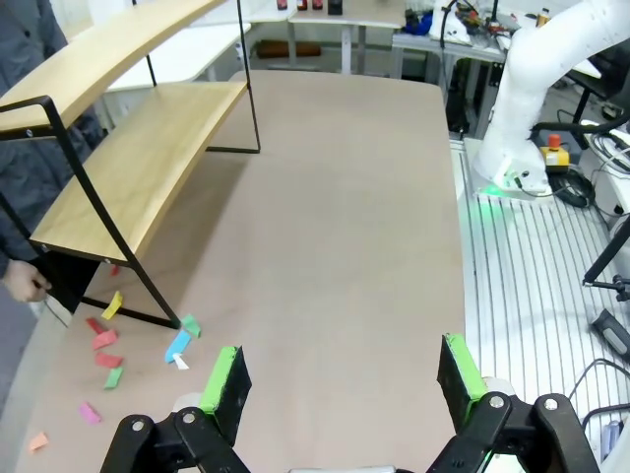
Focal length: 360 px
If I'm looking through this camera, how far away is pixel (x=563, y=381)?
519 mm
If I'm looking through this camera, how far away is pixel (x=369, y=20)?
1612 mm
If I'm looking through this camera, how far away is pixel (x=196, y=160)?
463 mm
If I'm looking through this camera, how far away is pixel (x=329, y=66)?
2708 mm
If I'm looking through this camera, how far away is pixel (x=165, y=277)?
526 mm
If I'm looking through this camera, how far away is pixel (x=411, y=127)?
763 mm
